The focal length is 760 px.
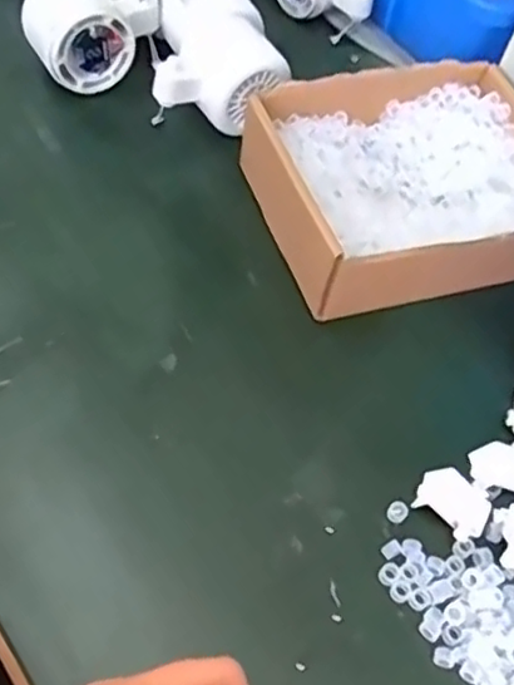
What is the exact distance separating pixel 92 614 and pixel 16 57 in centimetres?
38.7

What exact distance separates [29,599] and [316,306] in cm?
20.5

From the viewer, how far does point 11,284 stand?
402 mm

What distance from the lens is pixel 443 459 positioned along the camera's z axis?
1.228ft

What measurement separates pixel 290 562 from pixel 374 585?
39mm

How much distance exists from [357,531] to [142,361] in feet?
0.449

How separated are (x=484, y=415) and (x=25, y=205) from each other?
0.280 m

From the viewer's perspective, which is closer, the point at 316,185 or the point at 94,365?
the point at 94,365

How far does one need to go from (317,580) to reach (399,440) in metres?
0.085

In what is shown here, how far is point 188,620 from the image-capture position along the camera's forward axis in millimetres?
319

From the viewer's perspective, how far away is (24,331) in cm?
38.7

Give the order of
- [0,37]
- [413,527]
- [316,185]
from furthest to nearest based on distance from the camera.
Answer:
[0,37] → [316,185] → [413,527]

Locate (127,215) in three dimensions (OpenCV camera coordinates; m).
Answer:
(-0.078, -0.076, 0.460)

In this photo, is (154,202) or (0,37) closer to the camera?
(154,202)

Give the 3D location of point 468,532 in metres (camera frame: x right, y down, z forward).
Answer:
(0.098, 0.088, 0.347)

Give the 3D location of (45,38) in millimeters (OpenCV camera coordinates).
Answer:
(-129, -185, 470)

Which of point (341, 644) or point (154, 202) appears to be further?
point (154, 202)

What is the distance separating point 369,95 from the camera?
0.474 meters

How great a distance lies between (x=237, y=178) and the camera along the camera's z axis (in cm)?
48.2

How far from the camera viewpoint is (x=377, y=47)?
58.5 centimetres

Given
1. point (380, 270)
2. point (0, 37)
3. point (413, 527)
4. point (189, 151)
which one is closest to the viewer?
point (413, 527)

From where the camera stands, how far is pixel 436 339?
422mm

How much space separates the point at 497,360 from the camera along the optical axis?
0.413m
